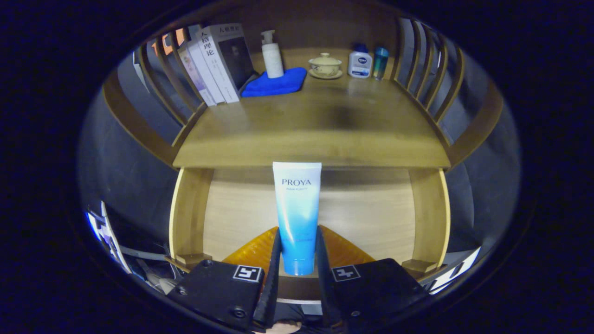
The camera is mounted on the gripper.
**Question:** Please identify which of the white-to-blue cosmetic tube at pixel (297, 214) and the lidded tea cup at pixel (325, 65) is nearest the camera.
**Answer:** the white-to-blue cosmetic tube

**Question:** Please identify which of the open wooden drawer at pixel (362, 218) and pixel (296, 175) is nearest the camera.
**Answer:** pixel (296, 175)

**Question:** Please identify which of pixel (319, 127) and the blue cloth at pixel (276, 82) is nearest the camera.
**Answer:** pixel (319, 127)

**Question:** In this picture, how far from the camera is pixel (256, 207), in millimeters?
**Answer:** 295 millimeters

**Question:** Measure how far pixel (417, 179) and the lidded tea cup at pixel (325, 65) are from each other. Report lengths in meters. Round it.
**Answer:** 0.37 meters

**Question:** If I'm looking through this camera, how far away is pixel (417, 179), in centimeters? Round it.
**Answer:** 25 centimeters

